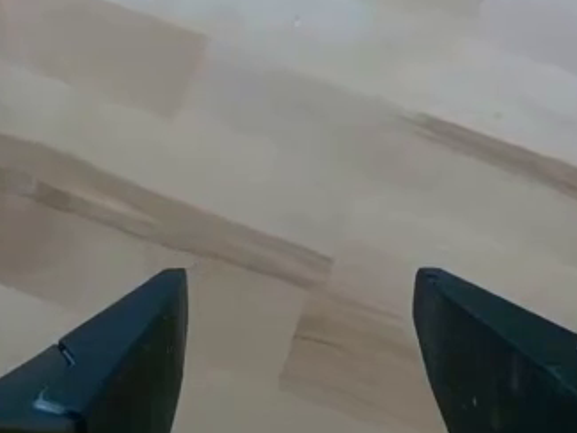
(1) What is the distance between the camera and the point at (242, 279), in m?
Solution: The distance between the lens and the point at (242, 279) is 0.234 m.
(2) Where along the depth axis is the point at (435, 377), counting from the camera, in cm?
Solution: Relative to the camera, the point at (435, 377) sits at a depth of 9.9 cm.
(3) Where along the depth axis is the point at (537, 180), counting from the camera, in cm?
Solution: The z-distance from the camera to the point at (537, 180) is 25.4 cm.
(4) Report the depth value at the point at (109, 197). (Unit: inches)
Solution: The estimated depth of the point at (109, 197) from the camera is 9.3 in.
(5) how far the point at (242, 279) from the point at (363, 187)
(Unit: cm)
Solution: The vector from the point at (242, 279) to the point at (363, 187) has a length of 6.4 cm.
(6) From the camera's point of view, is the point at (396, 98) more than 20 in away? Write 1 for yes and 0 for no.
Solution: 0
